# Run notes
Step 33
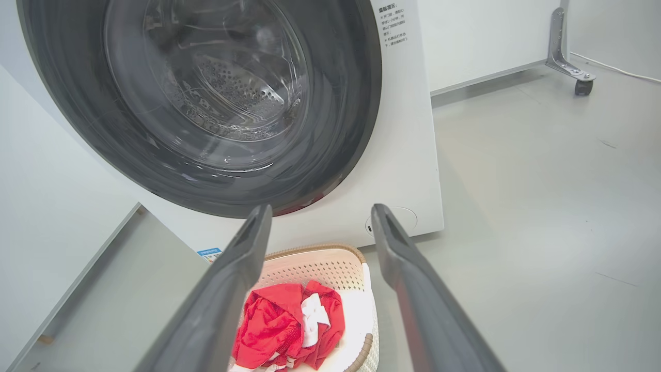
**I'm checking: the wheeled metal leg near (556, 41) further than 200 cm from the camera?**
No

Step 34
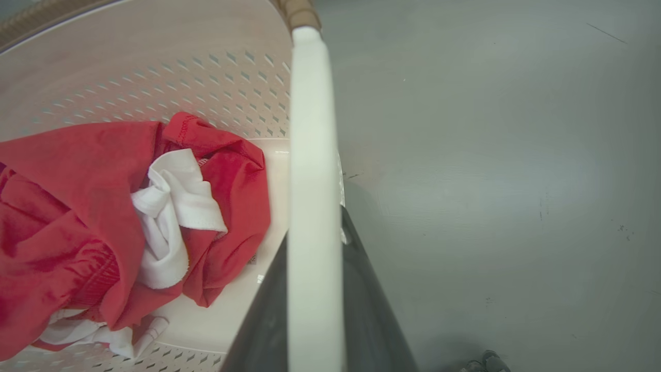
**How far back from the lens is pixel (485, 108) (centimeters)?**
~28.6 cm

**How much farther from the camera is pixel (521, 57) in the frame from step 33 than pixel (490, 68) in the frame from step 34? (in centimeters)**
57.1 cm

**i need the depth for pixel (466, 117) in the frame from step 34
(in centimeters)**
~28.8 cm

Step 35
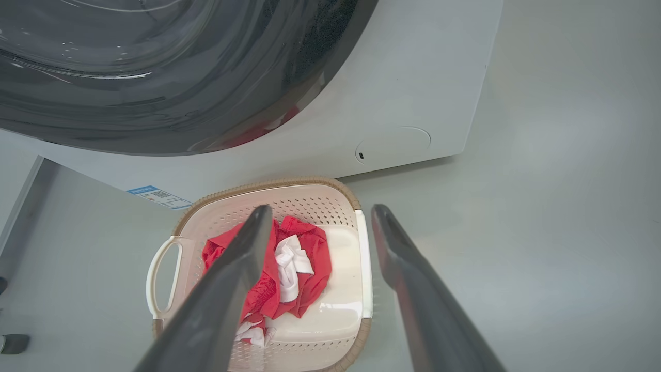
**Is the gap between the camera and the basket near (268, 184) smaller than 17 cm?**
No

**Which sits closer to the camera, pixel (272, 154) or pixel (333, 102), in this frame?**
Pixel (333, 102)

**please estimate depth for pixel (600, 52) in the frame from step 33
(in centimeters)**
~88.2 cm

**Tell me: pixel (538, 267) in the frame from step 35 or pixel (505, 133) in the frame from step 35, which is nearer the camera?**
Pixel (538, 267) in the frame from step 35

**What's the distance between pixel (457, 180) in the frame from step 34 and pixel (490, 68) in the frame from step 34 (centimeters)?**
~13.6 cm

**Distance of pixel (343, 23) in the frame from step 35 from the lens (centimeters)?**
~18.9 cm

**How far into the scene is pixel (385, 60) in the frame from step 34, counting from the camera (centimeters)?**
~30.6 cm

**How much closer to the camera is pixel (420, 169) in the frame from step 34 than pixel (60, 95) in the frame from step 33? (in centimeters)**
5.6 cm

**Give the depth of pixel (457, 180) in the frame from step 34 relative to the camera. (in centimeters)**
~28.7 cm

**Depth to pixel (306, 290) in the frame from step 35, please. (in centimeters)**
~37.5 cm

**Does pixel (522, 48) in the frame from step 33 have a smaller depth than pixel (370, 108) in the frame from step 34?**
No

